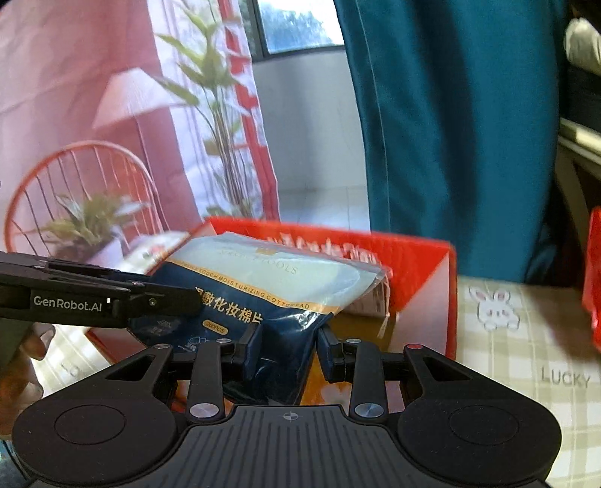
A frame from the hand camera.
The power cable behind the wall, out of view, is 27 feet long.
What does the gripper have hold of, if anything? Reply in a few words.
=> A shiny blue plastic packet
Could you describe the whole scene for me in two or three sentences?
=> A black gripper is handling a glossy packet at an open box on a table with a checked cloth. Behind it are a curtain, a window and a backdrop showing a chair, a lamp and plants. A second gripper arm comes in from the left, with part of a hand beside it.
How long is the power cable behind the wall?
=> The power cable behind the wall is 27 feet long.
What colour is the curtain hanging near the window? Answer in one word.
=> Teal
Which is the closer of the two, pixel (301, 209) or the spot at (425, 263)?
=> The spot at (425, 263)
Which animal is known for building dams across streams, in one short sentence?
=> Beavers are known for building dams across streams.
